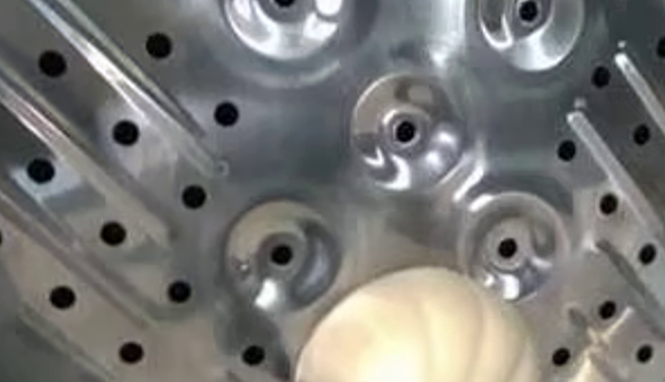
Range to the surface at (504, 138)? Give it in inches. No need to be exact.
~9 inches
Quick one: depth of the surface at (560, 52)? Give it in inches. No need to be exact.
~9 inches
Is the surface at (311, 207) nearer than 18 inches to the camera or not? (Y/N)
Y
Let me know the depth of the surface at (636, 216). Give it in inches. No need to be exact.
~9 inches
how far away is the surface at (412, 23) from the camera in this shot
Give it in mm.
~208 millimeters
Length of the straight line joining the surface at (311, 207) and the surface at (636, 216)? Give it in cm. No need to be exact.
~11 centimeters
